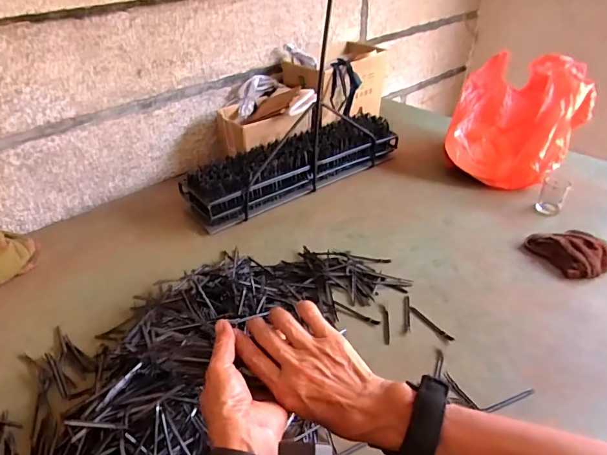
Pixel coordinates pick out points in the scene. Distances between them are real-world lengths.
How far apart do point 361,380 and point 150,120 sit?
900 millimetres

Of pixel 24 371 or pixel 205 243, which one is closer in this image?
pixel 24 371

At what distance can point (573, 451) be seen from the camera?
12.24 inches

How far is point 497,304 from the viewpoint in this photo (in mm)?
768

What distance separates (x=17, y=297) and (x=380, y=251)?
0.71 metres

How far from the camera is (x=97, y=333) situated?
2.324ft

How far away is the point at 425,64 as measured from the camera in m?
1.67

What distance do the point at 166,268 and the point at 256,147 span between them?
392 millimetres

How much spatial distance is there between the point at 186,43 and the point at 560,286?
0.95 m

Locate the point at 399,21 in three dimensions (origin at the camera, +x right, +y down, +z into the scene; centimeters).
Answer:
(32.4, -70.6, 149.7)

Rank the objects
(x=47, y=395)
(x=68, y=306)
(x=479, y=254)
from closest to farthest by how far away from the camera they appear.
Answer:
(x=47, y=395) → (x=68, y=306) → (x=479, y=254)

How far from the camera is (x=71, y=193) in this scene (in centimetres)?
98.8

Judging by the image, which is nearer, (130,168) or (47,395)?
(47,395)

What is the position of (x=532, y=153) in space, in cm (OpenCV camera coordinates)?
(51.5, -16.7, 101.0)

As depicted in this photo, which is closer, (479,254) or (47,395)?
(47,395)

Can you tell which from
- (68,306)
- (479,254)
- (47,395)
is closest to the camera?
(47,395)

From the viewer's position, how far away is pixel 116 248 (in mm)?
840

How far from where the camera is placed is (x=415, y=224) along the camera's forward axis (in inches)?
38.21

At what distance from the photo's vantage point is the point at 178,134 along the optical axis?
1.12m

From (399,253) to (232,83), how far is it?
0.65 meters

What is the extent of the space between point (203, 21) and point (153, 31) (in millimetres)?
132

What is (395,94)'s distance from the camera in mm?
1646

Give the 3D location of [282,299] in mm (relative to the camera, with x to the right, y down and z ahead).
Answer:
(-39, 127, 758)
